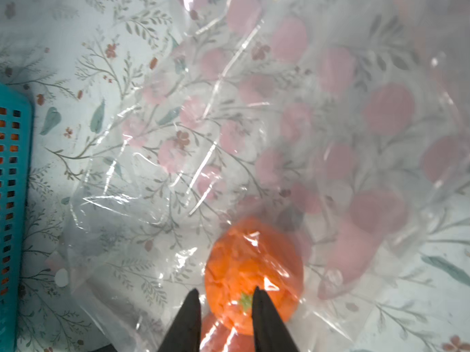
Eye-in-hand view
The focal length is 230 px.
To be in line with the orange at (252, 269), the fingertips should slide 0.5 inches right.
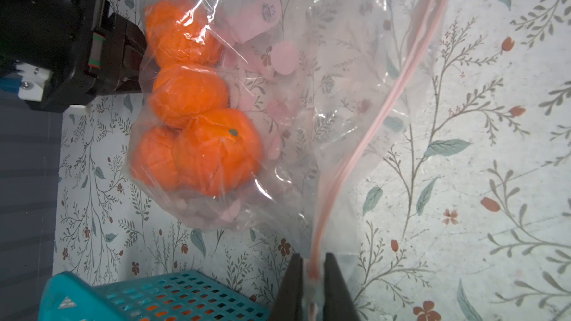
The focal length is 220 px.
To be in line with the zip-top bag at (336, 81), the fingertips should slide 0.9 inches right.
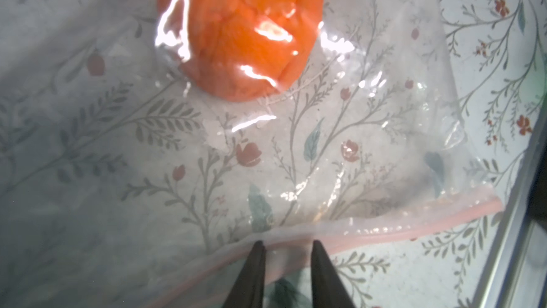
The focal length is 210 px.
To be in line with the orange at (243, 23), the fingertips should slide 0.6 inches left.
